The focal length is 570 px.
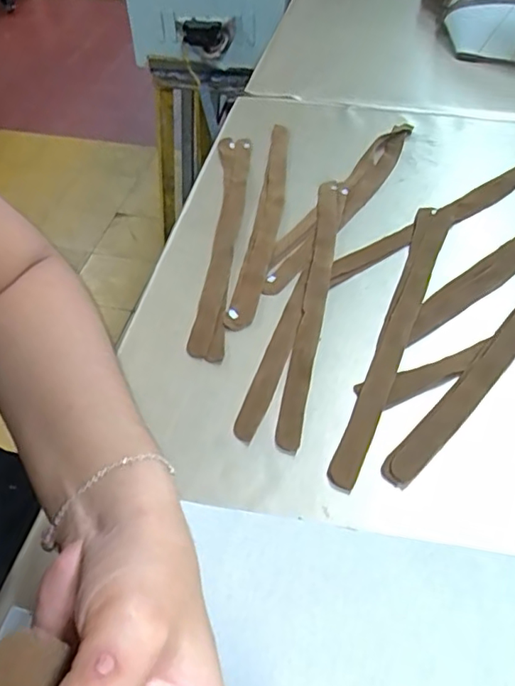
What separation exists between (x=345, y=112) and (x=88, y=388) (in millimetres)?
547

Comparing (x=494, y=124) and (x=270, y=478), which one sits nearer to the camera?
(x=270, y=478)

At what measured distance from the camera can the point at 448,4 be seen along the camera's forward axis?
85.0 cm

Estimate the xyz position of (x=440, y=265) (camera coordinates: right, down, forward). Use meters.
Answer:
(0.180, -0.076, 0.567)

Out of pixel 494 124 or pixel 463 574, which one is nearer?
pixel 463 574

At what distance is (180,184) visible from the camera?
1569mm

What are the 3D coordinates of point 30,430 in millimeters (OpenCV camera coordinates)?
(-108, 42, 271)

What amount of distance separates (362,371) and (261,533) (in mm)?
148

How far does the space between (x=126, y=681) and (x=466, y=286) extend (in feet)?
1.381

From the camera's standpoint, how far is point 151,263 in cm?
167.0

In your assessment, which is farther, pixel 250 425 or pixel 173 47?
pixel 173 47

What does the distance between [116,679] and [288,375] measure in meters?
0.285

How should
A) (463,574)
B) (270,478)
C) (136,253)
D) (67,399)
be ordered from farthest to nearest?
(136,253), (270,478), (463,574), (67,399)

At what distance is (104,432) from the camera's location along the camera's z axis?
0.831 feet

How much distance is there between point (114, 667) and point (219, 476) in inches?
8.64

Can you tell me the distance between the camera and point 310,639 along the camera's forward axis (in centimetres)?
31.1

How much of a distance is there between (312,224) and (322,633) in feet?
1.192

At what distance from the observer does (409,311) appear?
0.466 metres

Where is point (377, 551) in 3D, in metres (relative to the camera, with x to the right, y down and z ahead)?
(0.072, 0.125, 0.338)

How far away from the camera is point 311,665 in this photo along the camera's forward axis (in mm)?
303

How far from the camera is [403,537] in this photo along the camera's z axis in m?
0.345

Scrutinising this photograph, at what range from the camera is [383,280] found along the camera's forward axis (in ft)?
1.630

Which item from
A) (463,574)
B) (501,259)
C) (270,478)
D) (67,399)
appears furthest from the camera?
(501,259)
